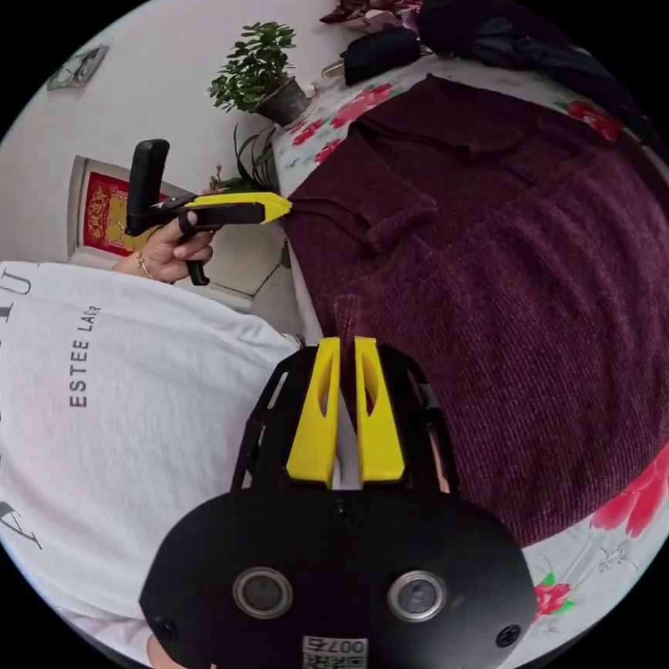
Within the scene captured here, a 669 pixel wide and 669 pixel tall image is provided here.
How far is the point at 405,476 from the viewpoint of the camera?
56 mm

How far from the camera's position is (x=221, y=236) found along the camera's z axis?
4.600 ft

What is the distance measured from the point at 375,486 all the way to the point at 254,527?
0.120ft

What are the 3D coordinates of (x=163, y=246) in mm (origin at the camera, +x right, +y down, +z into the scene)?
(-197, -104, 196)

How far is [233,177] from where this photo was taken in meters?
0.943

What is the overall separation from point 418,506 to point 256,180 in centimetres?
137.9

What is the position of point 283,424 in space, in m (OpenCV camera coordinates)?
(-0.018, 0.032, 0.073)

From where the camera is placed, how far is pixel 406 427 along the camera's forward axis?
0.070 metres

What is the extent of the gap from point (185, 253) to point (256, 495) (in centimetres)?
26.1

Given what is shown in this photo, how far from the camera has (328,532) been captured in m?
0.037

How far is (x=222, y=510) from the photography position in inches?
1.59

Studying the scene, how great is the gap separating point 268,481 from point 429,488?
0.048 metres

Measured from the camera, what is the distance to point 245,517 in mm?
39

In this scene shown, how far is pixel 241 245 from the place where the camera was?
1504mm

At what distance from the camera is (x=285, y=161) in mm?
525

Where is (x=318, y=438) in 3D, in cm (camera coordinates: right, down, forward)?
(-0.6, 3.5, 6.8)

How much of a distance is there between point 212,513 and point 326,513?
0.030 metres
